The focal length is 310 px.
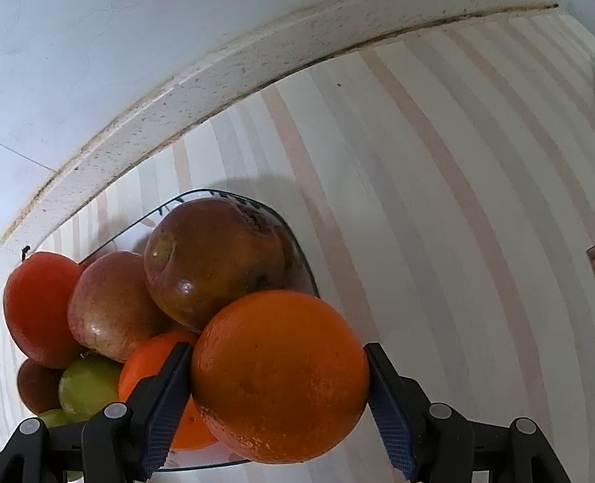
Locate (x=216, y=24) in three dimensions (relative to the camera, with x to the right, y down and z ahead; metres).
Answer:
(-0.053, -0.154, 0.179)

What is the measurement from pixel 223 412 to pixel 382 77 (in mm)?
223

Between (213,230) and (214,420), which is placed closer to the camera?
(214,420)

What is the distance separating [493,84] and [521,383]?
0.633 feet

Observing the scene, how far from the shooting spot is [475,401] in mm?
129

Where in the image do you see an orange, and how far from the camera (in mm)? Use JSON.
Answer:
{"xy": [279, 375], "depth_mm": 82}

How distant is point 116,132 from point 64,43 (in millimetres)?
92

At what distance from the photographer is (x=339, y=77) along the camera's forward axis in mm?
210

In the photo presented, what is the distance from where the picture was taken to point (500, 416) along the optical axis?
12.1 centimetres

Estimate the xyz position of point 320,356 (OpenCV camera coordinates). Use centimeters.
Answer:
(0.7, 3.3, 8.6)

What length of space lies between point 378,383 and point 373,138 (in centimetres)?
15.0

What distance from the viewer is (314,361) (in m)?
0.09

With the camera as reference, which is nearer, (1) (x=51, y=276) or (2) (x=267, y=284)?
(2) (x=267, y=284)

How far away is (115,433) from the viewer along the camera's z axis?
0.06 m

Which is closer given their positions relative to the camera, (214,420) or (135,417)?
(135,417)

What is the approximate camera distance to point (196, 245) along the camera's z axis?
0.12 m

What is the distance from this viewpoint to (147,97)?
0.682ft

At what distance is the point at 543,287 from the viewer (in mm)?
134
